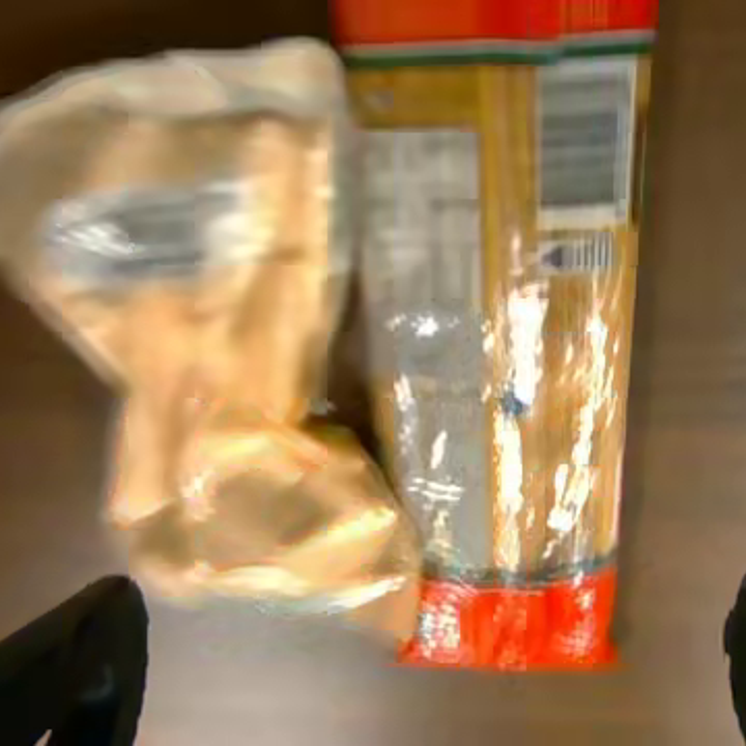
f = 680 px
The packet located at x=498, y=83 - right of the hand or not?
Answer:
Yes.
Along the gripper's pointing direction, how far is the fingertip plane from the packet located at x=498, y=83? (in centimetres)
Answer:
14.3 centimetres.
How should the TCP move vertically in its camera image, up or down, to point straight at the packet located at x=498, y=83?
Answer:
Up.
